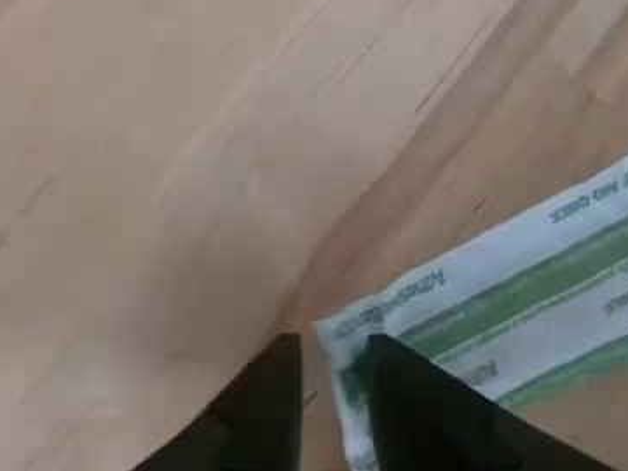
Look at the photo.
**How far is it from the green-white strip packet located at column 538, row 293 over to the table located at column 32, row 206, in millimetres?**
around 92 millimetres

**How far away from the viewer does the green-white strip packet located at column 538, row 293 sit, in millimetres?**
around 107 millimetres

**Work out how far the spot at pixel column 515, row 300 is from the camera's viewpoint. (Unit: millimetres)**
around 106 millimetres

